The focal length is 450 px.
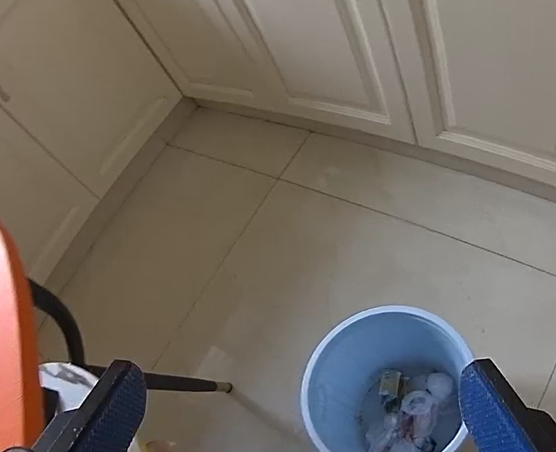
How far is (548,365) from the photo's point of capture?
70.3cm

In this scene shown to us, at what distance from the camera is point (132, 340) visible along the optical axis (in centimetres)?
108.7

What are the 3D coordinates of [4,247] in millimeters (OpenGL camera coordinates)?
(-206, -14, -295)

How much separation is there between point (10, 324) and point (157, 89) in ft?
3.890

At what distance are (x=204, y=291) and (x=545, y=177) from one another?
811 mm

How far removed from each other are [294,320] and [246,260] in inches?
8.22

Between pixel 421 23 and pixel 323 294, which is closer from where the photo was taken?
pixel 421 23

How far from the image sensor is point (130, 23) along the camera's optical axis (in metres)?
1.147

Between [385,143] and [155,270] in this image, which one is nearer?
[385,143]

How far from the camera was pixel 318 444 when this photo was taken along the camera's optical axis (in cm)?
55.6

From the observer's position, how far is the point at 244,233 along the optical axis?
112.8 cm

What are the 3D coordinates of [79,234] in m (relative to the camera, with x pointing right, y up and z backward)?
(-0.594, -0.022, -1.267)

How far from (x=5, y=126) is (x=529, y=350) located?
1.281 m

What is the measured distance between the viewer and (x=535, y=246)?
0.825m

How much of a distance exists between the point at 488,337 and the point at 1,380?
80.2 centimetres

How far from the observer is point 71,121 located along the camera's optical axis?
112.5cm

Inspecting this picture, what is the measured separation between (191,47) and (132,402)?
3.832 ft

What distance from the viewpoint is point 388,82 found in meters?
0.841

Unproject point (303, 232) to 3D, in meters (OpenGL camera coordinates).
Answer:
(0.059, -0.016, -1.062)

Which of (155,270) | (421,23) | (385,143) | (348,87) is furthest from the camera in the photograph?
(155,270)

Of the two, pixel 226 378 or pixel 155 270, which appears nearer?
pixel 226 378

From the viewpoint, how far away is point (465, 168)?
95.7 centimetres

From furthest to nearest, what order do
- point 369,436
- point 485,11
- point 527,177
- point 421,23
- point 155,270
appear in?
point 155,270 → point 527,177 → point 369,436 → point 421,23 → point 485,11
